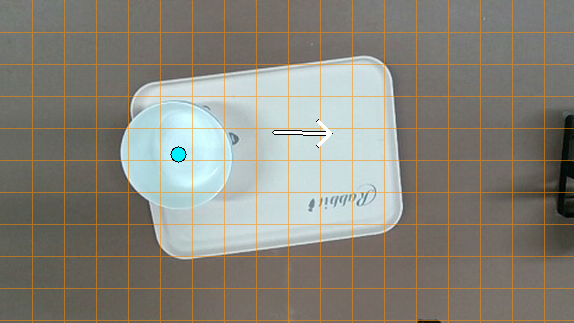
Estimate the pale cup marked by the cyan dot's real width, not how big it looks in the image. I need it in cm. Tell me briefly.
11.8 cm or so.
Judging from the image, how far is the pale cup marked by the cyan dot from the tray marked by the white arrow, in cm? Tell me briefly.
It comes to 18.2 cm.
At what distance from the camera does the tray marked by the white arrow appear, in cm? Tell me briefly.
Its depth is about 57.1 cm.
